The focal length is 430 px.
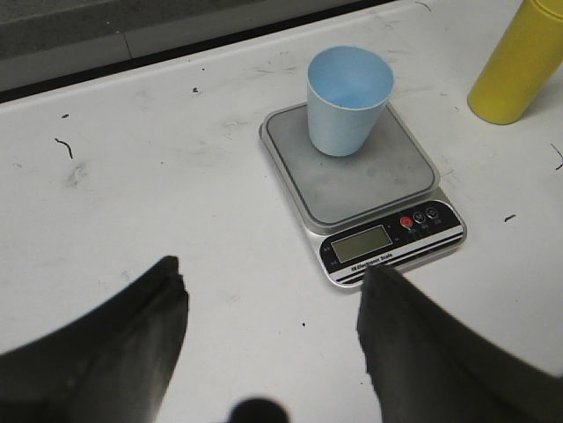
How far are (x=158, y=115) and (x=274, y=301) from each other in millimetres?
254

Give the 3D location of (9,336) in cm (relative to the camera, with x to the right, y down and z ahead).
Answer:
(-22.8, 12.0, 36.3)

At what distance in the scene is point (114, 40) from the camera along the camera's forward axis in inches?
19.67

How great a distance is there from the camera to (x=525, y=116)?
1.708 feet

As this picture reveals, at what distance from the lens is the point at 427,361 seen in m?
0.08

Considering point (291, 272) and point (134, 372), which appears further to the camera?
point (291, 272)

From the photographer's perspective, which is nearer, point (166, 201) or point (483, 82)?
point (166, 201)

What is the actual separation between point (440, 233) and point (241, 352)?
0.21 m

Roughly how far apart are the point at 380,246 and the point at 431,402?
0.32m

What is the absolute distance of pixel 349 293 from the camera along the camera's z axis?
394 mm

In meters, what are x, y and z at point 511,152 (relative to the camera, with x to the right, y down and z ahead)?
(0.258, -0.044, 0.490)

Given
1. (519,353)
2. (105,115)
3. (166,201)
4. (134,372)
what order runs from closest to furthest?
(134,372)
(519,353)
(166,201)
(105,115)

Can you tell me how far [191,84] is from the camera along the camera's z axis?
0.52 meters

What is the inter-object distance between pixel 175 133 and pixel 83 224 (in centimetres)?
13.7

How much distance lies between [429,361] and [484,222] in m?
0.40

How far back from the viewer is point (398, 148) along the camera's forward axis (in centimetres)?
44.0

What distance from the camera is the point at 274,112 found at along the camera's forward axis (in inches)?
17.93

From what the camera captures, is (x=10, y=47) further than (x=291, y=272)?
Yes

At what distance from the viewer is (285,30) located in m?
0.58

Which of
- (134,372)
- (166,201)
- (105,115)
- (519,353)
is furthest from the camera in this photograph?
(105,115)

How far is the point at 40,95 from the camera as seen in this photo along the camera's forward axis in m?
0.50

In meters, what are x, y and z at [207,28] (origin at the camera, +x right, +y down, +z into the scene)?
(-0.093, -0.202, 0.538)

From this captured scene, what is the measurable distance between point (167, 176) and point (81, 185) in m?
0.09
